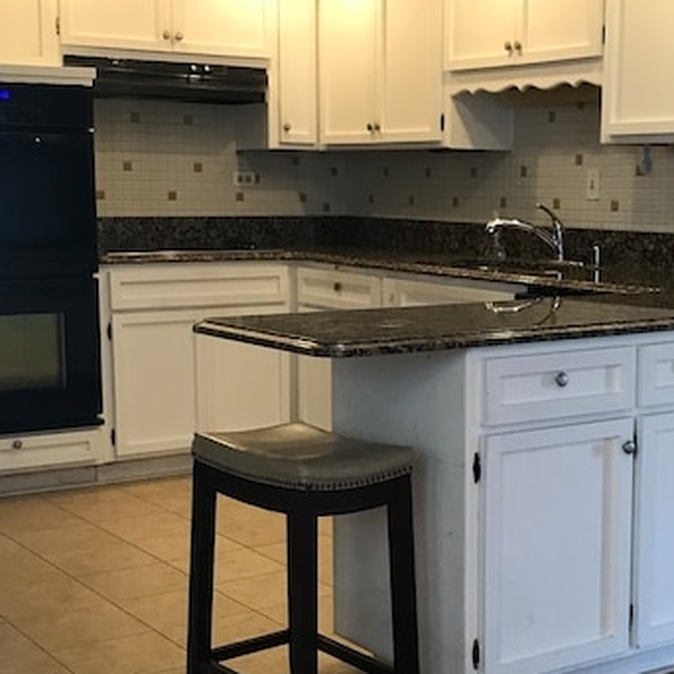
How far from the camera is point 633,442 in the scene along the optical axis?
315 centimetres

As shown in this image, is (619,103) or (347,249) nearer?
(619,103)

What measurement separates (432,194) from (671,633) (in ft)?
10.3

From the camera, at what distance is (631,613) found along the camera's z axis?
321cm

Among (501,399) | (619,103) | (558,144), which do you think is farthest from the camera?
(558,144)

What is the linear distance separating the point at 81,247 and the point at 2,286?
13.5 inches

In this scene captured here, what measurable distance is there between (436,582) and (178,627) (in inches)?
39.8

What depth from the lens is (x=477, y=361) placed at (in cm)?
289

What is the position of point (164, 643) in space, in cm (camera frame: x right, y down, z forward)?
(-46, 81, 363)

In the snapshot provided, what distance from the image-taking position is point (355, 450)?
9.51 ft

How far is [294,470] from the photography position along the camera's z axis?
277cm

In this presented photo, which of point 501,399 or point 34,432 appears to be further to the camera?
point 34,432

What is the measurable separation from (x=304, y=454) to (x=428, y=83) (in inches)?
115

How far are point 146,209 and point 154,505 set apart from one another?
153cm

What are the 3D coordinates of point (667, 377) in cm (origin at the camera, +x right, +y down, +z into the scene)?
(78, 9, 320)

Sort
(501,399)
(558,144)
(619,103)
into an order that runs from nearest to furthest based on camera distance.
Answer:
(501,399) → (619,103) → (558,144)

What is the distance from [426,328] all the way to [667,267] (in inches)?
81.5

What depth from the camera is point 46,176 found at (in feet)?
17.3

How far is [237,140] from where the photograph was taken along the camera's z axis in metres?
6.37

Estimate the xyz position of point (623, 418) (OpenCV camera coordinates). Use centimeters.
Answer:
(66, 19, 313)

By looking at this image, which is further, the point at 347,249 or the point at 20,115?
the point at 347,249

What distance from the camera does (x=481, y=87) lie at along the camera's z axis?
206 inches

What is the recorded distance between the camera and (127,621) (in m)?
3.82
